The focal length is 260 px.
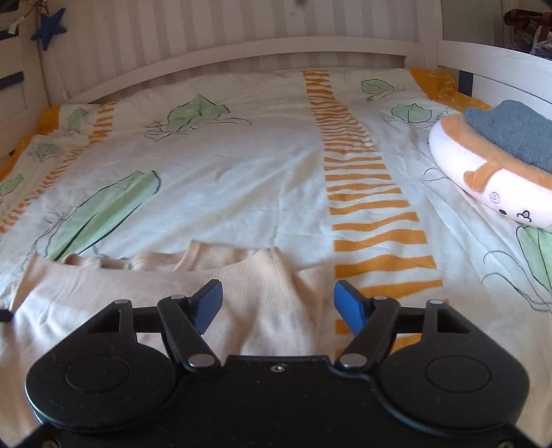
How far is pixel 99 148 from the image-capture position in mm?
676

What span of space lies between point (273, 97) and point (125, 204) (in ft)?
2.04

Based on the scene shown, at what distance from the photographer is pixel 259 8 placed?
753 mm

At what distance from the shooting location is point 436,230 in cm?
23.7

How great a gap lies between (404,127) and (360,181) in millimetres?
279

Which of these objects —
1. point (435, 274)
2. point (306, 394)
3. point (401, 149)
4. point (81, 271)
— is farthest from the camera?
point (401, 149)

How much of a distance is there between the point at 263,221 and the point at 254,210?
0.083 feet

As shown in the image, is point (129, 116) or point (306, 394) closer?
point (306, 394)

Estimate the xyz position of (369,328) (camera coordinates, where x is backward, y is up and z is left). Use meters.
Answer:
(-0.071, -0.032, -0.028)

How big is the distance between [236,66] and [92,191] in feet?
2.51

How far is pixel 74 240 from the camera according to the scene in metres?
0.30

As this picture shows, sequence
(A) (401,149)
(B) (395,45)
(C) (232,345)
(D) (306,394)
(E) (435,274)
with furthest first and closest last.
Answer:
(B) (395,45) → (A) (401,149) → (E) (435,274) → (C) (232,345) → (D) (306,394)

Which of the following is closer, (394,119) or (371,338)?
(371,338)

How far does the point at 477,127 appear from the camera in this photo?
0.947 feet

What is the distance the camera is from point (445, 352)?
0.05 meters

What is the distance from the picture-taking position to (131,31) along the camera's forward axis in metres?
0.74

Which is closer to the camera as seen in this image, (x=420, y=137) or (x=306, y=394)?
(x=306, y=394)

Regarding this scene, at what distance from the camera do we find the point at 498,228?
0.22 m

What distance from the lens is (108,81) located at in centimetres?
83.0

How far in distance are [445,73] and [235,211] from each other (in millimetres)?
958

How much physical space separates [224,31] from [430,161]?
3.082ft

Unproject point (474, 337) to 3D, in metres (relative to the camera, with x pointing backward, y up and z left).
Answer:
(-0.054, -0.033, -0.057)

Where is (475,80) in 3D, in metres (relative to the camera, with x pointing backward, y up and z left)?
(-0.560, 0.483, -0.649)
